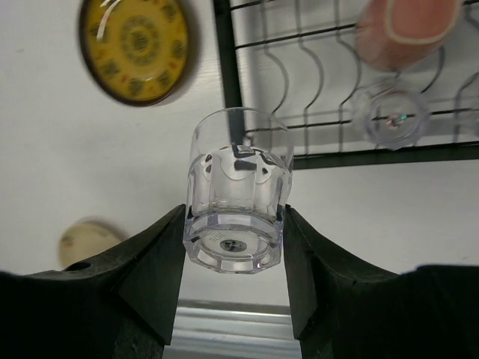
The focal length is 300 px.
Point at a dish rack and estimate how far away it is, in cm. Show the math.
Pixel: (292, 65)
Edge pixels: (223, 84), (462, 84)
Apparent size = 462 − 223 = 239 px
Physical size ≈ 24.2 cm
Distance from the camera = focal length × physical size ÷ apparent size = 300 × 24.2 ÷ 239 = 30.4 cm
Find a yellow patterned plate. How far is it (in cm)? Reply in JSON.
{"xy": [133, 40], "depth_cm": 36.2}
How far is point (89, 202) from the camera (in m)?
0.471
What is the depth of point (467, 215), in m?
0.316
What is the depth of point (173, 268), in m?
0.111
